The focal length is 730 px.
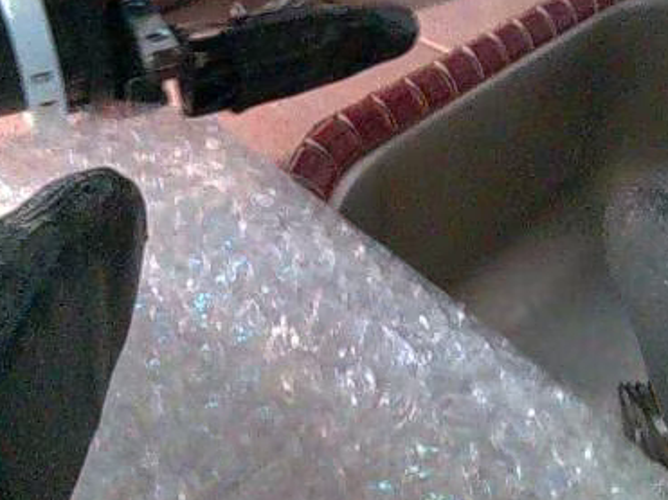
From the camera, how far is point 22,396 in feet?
0.216

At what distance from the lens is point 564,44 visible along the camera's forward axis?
0.357m

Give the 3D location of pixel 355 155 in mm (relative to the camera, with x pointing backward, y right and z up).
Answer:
(-288, 9, 38)

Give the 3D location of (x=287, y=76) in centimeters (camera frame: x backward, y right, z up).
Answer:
(-21.5, -1.4, 5.3)

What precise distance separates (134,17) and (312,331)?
0.104m

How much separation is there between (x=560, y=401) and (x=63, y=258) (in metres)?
0.118

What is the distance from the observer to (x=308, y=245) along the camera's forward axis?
0.198 meters

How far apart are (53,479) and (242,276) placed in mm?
119

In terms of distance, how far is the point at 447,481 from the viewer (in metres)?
0.148

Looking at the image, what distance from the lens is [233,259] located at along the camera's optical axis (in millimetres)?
196

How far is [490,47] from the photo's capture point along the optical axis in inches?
13.04

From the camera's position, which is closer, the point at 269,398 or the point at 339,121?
the point at 269,398

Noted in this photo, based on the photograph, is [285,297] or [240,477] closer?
[240,477]

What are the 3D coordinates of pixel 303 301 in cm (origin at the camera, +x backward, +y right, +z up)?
(-18.3, -0.8, -1.3)

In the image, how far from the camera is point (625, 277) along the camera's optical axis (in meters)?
0.096

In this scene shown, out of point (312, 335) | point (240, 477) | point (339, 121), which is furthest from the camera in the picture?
point (339, 121)

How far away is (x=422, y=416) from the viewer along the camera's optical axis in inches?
6.20

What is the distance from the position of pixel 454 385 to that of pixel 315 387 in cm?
3.1

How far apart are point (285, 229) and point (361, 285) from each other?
31 millimetres

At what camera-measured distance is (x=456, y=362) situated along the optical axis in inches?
6.53

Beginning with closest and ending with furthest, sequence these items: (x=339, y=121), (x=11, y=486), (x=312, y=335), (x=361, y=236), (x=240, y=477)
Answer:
(x=11, y=486)
(x=240, y=477)
(x=312, y=335)
(x=361, y=236)
(x=339, y=121)

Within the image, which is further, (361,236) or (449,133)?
(449,133)

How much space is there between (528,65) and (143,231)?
0.935 feet
